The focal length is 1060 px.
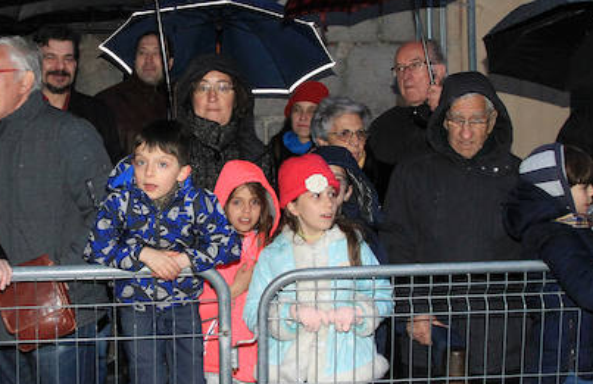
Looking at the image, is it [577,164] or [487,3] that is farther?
[487,3]

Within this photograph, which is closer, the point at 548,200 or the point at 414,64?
the point at 548,200

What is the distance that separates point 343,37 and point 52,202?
423 cm

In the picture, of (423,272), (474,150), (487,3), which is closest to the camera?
(423,272)

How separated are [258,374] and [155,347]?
1.32 ft

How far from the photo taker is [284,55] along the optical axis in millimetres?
6320

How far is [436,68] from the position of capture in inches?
237

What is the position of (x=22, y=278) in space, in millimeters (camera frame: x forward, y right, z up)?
(3780, -994, -316)

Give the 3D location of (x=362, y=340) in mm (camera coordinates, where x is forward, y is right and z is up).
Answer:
(4232, 258, -586)

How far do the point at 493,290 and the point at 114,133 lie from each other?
2.23 metres

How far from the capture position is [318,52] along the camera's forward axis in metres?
6.30

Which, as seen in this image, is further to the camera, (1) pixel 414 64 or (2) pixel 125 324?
(1) pixel 414 64

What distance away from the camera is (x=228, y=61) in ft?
16.7

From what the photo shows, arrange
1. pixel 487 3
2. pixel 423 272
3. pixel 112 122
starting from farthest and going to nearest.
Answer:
pixel 487 3
pixel 112 122
pixel 423 272

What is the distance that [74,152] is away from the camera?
4.32 metres

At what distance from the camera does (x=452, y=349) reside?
4323 mm

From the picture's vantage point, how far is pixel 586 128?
201 inches

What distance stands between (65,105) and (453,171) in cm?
208

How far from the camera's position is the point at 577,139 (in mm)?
5111

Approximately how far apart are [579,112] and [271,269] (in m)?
1.81

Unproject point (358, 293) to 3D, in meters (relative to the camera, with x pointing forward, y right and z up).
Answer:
(4.12, 0.23, -0.39)

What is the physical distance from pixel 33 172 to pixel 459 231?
6.03ft

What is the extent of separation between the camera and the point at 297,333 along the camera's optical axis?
4100 mm
